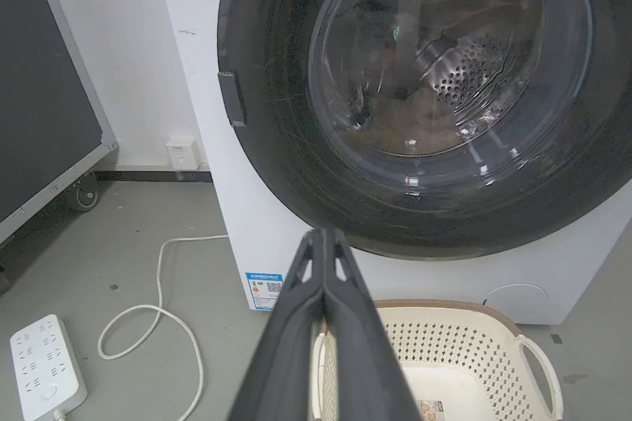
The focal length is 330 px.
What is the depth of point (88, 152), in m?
1.00
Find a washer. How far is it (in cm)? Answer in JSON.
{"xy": [439, 117], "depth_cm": 43.6}
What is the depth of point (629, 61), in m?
0.31
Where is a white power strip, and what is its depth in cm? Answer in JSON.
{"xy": [50, 383], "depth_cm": 57.9}
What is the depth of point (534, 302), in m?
0.58
